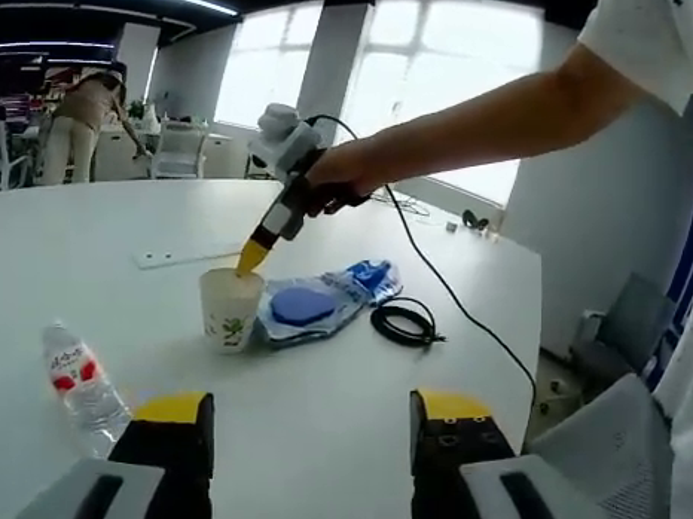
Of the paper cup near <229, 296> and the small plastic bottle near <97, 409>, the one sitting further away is the paper cup.
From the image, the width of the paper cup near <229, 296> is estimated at 58 mm.
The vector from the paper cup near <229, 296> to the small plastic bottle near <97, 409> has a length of 172 mm.
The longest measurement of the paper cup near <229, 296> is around 96 mm.
